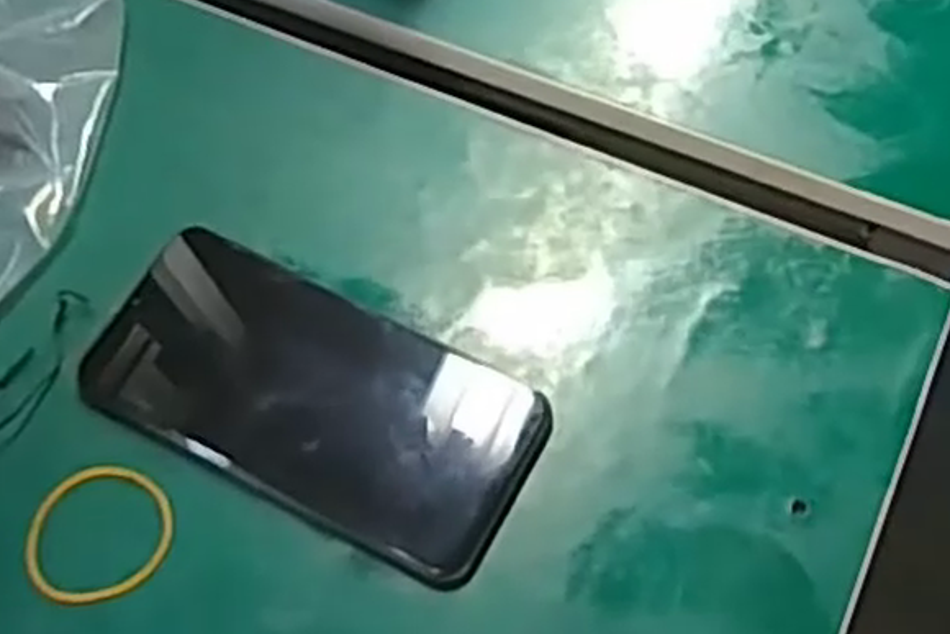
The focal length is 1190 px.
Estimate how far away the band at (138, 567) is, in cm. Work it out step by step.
Opposite edges: (24, 537), (176, 536)
Actual span across the view ≈ 5.0 cm
Span in the image = √((176 − 24)² + (537 − 536)²) = 152 px
Depth = focal length × actual span / span in the image = 1190 × 5.0 / 152 = 39.1 cm
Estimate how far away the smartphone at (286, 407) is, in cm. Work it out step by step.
Opposite edges: (126, 305), (515, 504)
Actual span across the view ≈ 15.1 cm
Span in the image = √((515 − 126)² + (504 − 305)²) = 437 px
Depth = focal length × actual span / span in the image = 1190 × 15.1 / 437 = 41.1 cm
